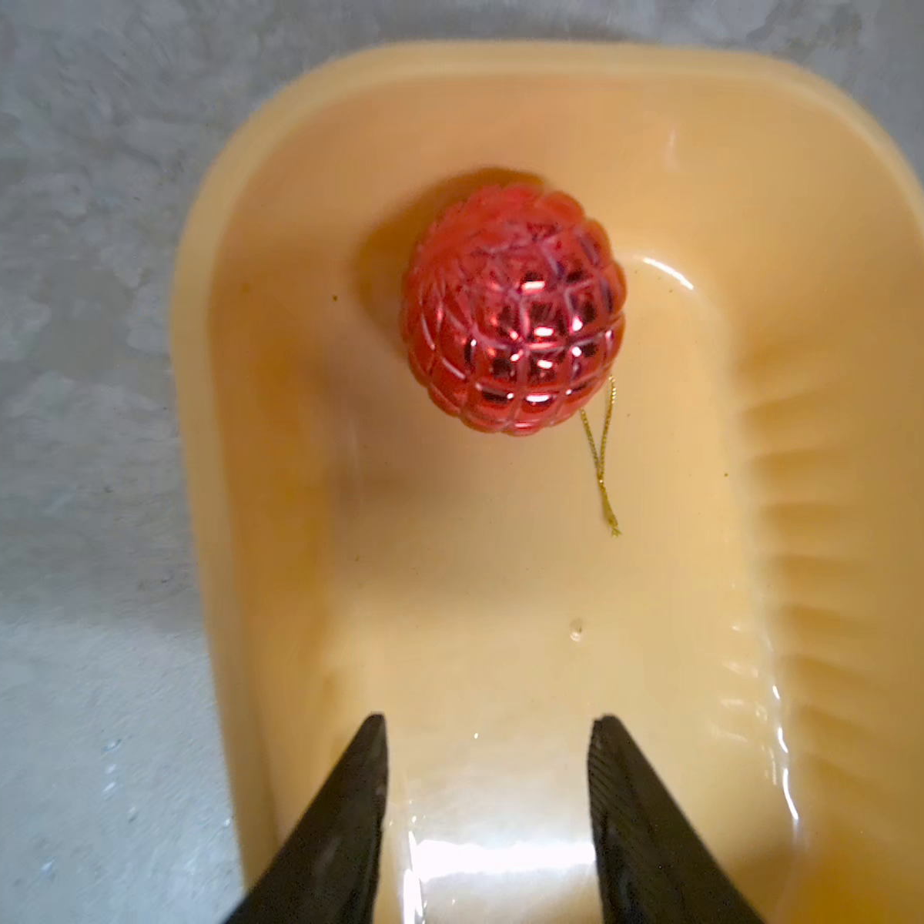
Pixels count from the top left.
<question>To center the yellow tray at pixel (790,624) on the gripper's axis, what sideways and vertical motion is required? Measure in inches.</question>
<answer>To center the yellow tray at pixel (790,624) on the tool axis, the gripper moves 4.0 in to the right and 1.6 in down.</answer>
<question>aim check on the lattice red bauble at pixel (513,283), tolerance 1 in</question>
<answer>no</answer>
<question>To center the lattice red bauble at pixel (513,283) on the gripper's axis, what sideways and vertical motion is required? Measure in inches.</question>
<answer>The gripper should go 0.2 in to the right and 2.7 in up.</answer>
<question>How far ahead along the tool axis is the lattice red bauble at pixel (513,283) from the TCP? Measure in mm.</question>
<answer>60 mm more.</answer>
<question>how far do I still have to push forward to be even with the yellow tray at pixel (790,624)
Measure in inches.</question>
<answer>Looks like 2.8 in.</answer>
